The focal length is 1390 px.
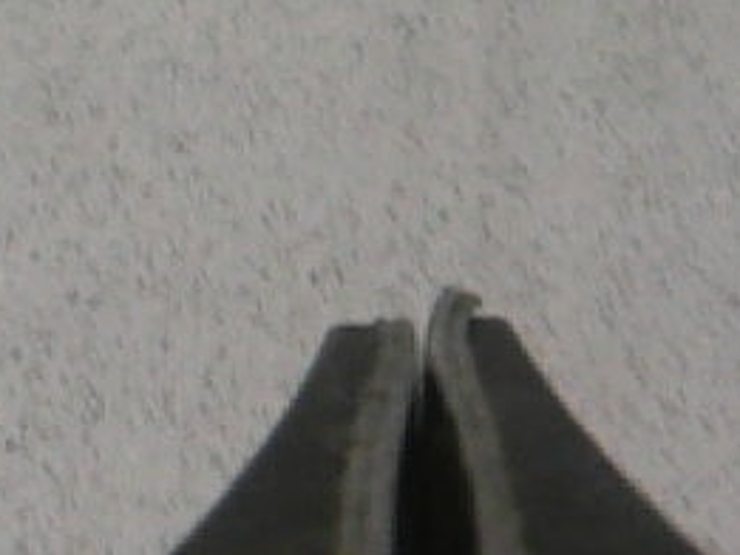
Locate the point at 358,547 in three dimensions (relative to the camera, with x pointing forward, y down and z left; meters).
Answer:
(0.084, 0.016, 0.001)

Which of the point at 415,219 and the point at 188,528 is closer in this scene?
the point at 188,528

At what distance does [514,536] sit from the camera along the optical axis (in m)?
0.085

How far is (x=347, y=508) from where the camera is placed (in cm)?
8.9

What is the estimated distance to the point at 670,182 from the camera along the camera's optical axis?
41.2 cm

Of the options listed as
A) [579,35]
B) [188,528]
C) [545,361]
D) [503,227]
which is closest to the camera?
[188,528]

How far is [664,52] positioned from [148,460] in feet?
0.737

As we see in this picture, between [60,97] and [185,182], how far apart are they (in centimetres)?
6.2

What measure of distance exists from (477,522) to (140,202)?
334 mm

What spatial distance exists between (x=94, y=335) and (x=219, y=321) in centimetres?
3.3

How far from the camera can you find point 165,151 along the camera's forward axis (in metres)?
0.429

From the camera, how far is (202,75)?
45.7 centimetres

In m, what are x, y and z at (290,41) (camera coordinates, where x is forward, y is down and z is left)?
(0.471, -0.081, 0.027)

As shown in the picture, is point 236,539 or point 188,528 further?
point 188,528

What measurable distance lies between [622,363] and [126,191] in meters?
0.155

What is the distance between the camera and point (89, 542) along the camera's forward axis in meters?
0.328

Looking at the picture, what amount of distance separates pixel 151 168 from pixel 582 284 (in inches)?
5.33

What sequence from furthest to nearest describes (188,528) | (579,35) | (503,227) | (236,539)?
1. (579,35)
2. (503,227)
3. (188,528)
4. (236,539)

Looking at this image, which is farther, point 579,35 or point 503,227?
point 579,35

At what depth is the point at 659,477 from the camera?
1.103ft

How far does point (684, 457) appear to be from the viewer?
341 mm

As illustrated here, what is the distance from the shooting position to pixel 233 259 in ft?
1.292

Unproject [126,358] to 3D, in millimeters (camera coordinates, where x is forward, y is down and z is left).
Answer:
(368, 20, 63)
